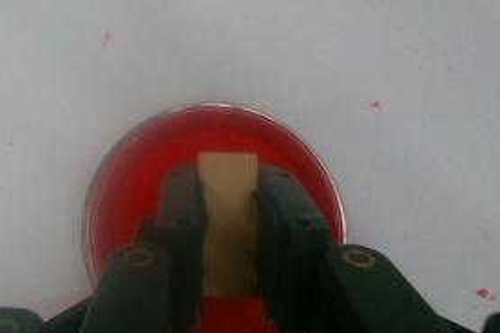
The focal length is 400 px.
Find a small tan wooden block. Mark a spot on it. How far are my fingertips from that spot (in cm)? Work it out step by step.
Where the fingertips would meet: pixel (224, 209), depth ≈ 11.2 cm
Small tan wooden block: pixel (227, 169), depth ≈ 9.5 cm
Ahead = object depth - fingertip depth = 9.5 - 11.2 = -1.7 cm
Right of the fingertips ≈ -0.1 cm
Down from the fingertips ≈ -1.1 cm
Distance = √(ahead² + right² + down²) = √((-1.7)² + (-0.1)² + (-1.1)²) = 2.0 cm
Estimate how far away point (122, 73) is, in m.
0.14
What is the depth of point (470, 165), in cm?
14.4
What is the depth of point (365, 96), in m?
0.15
